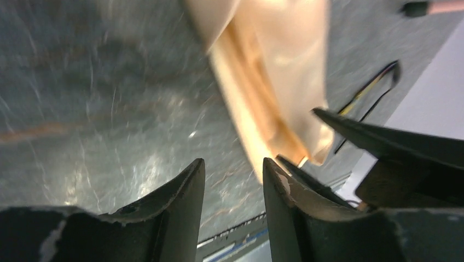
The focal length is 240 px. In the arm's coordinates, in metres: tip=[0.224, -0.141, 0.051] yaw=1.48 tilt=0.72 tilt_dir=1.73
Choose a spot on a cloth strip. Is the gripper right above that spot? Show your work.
Cloth strip: pixel (273, 82)
Where the gripper would land: (196, 129)
Gap right in the image ≈ 0.057 m
Gap up in the image ≈ 0.026 m
Image right, in the arm's axes = (cos(yaw), sin(yaw)) = (cos(1.48), sin(1.48)) = (0.091, 0.996)
Image up, in the arm's axes = (-sin(yaw), cos(yaw)) = (-0.996, 0.091)
Move = gap right · image right + gap up · image up = 0.057 · (0.091, 0.996) + 0.026 · (-0.996, 0.091) = (-0.021, 0.059) m
Target = tip + move = (0.224, -0.141) + (-0.021, 0.059) = (0.203, -0.082) m
Length of the move = √((-0.021)² + 0.059²) = 0.063 m
Lined up (within 0.02 m)? 0.063 ≥ 0.02, so no
